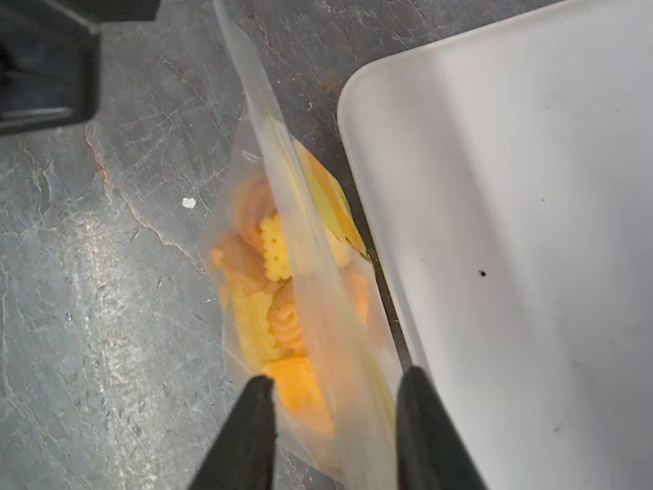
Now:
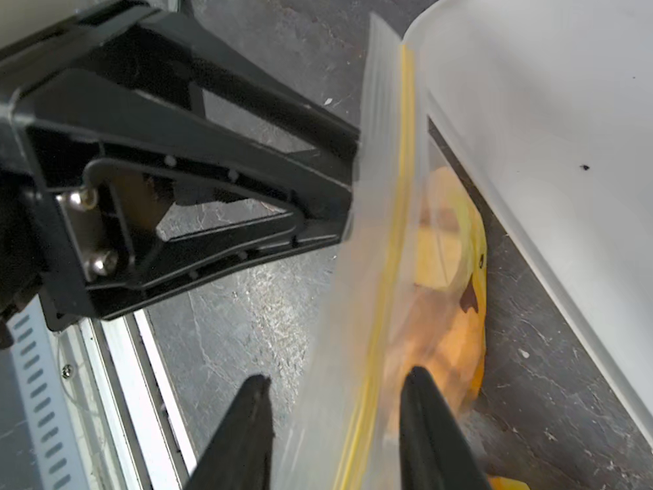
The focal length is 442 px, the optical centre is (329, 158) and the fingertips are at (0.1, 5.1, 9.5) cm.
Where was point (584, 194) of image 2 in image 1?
[474, 297]
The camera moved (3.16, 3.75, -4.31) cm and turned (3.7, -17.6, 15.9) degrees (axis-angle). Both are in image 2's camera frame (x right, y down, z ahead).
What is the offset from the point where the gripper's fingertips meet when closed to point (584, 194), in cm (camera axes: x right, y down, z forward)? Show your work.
Match in image 1: (474, 297)
Lens distortion: small
Without the rotation = (474, 297) rotated by (-3.7, 17.6, -15.9) degrees = (699, 282)
Parallax in x = 699 - 584 = 115 px
Pixels from centre = 699 - 329 = 370 px
Depth = (focal length · move right - pixels from centre · move ahead) / parallax = (442 · 3.16 - 370 · (-4.31)) / 115 = (1396.72 - (-1594.7)) / 115 = 2991.42 / 115 = 26.0 cm
Right of the camera = (x - centre x) · depth / focal length = (584 - 329) · 26.0 / 442 = 15.0 cm
Down from the camera = (y - centre y) · depth / focal length = (194 - 158) · 26.0 / 442 = 2.1 cm
Offset = (right, down, depth) - fingertips = (15.0, 2.1, 26.0) - (0.1, 5.1, 9.5) = (14.9, -3.0, 16.5) cm
Between the fingers? no
